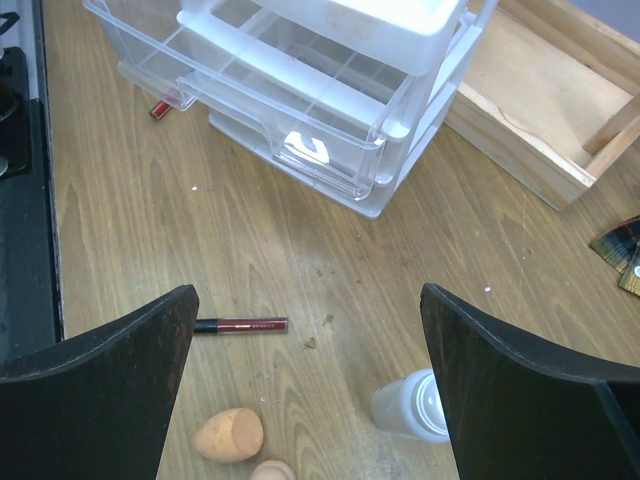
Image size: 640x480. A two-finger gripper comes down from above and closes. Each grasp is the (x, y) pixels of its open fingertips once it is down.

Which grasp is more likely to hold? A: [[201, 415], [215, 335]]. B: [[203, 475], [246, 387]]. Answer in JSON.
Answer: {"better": "B", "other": "finger_hits_object"}

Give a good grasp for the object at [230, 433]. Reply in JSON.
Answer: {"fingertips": [[228, 397], [231, 475]]}

